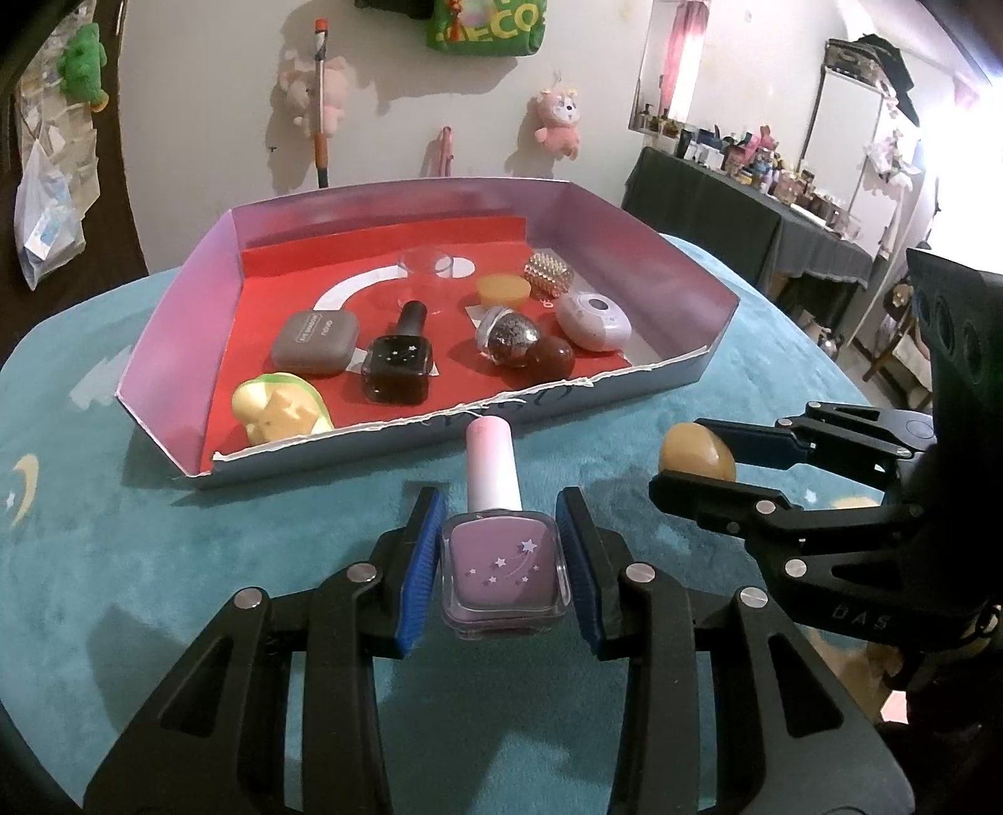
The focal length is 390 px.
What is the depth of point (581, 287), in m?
0.311
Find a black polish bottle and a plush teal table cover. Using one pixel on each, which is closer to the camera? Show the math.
Black polish bottle: pixel (399, 370), depth: about 18.4 cm
Plush teal table cover: pixel (189, 564), depth: about 11.8 cm
Compare the depths: 11.8 < 18.4
Closer: plush teal table cover
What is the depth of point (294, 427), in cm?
13.1
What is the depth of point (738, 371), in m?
0.259
